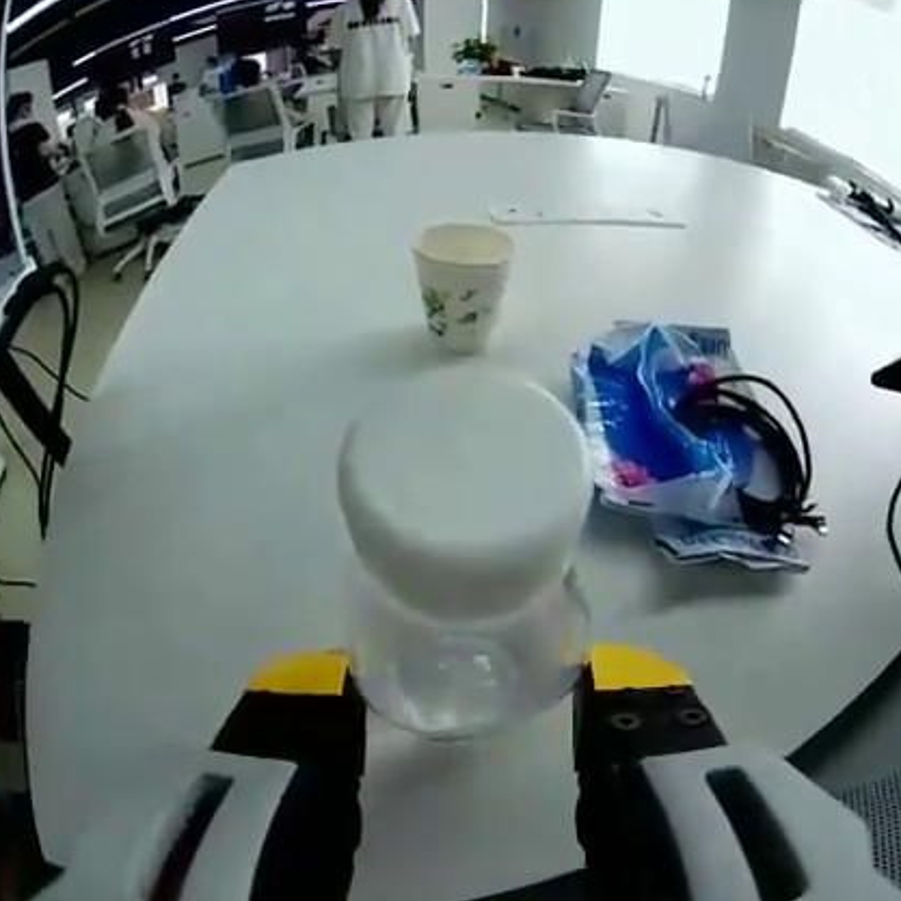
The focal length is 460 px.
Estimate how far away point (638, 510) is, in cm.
22.7
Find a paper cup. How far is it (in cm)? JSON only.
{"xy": [463, 307], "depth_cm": 30.0}
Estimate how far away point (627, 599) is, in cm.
21.8
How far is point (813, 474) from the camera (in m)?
0.271
